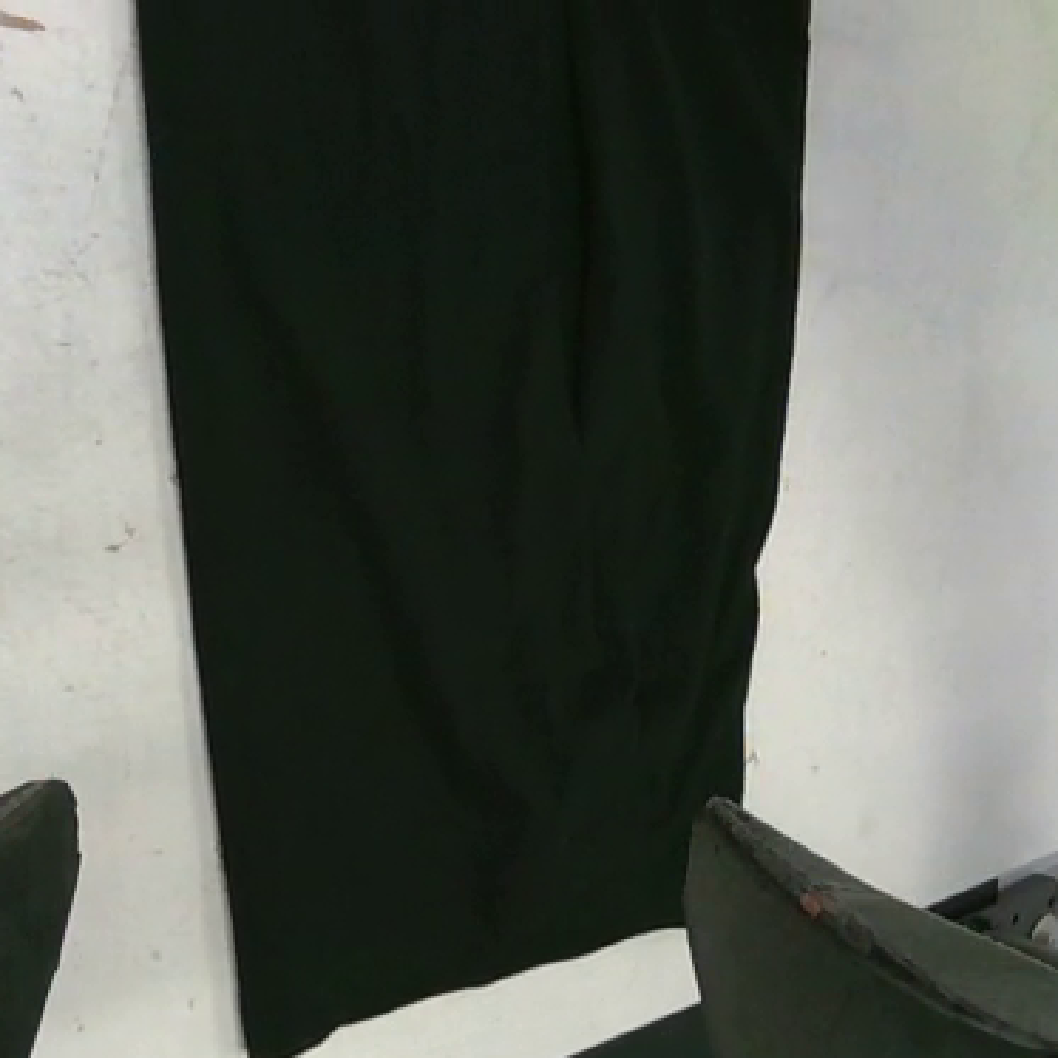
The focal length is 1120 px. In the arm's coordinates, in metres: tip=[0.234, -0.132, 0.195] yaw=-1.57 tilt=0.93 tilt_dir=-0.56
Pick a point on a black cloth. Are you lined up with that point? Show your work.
Black cloth: at (480, 234)
Going straight down, the gripper lands at: (8, 669)
Error right in the image ≈ 0.149 m
Error up in the image ≈ 0.132 m
Image right, in the arm's axes = (cos(yaw), sin(yaw)) = (cos(-1.57), sin(-1.57)) = (0.001, -1.000)
Image up, in the arm's axes = (-sin(yaw), cos(yaw)) = (1.000, 0.001)
Move = error right × image right + error up × image up = 0.149 × (0.001, -1.000) + 0.132 × (1.000, 0.001) = (0.132, -0.149) m
Target = tip + move = (0.234, -0.132) + (0.132, -0.149) = (0.366, -0.281) m
Length of the move = √(0.132² + (-0.149)²) = 0.199 m
Lined up (within 0.02 m)? 0.199 ≥ 0.02, so no
